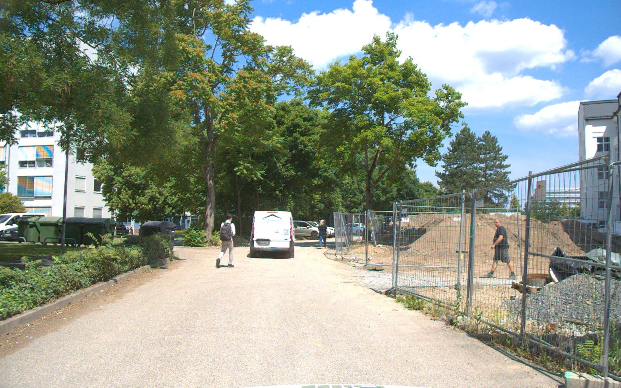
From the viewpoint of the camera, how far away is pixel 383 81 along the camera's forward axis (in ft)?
97.1

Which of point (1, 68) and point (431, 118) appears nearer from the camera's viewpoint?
point (1, 68)

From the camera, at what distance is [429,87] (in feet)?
105

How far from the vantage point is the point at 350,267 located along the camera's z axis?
18.7 meters

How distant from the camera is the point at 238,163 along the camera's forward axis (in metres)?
30.6

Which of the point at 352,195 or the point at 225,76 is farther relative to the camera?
the point at 352,195

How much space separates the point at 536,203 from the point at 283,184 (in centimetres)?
3712

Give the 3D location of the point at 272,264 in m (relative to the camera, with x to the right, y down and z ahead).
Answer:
(-1.60, 2.60, 19.21)

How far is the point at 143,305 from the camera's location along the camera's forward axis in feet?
29.6

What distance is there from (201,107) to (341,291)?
2044cm

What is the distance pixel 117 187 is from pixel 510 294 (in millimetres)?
36768

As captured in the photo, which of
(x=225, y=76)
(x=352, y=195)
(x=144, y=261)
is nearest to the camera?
(x=144, y=261)

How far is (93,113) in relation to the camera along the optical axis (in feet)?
36.9

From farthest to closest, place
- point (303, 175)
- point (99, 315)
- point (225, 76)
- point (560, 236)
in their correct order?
1. point (303, 175)
2. point (560, 236)
3. point (225, 76)
4. point (99, 315)

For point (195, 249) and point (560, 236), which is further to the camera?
point (560, 236)

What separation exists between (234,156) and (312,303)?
2162 cm

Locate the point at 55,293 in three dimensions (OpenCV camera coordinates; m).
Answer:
(-4.18, 1.57, 8.39)

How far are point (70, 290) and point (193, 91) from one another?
17911mm

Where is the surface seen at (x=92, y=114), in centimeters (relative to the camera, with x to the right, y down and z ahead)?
(-489, -160, 1142)

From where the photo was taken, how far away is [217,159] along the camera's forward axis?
33.1 meters

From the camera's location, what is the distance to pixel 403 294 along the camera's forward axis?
11.5 m

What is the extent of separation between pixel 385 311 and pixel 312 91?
23.4 meters

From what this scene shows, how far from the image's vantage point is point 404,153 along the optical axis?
26921 millimetres
